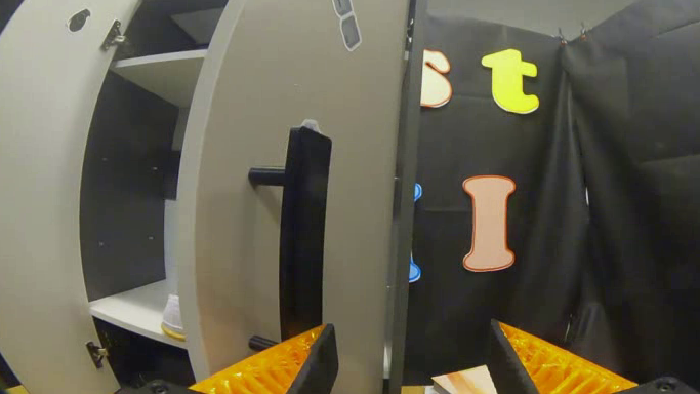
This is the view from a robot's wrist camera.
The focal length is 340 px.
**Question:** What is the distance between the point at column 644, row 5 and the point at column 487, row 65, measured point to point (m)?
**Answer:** Straight line: 0.598 meters.

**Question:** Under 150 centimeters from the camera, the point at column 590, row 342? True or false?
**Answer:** true

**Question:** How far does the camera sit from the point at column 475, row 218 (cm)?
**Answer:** It's about 89.7 centimeters away.

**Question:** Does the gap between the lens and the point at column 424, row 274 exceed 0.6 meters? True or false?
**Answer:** true

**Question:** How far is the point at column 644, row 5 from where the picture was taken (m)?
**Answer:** 0.485 meters.

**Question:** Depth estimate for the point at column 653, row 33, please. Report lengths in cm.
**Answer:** About 47.7 centimeters.

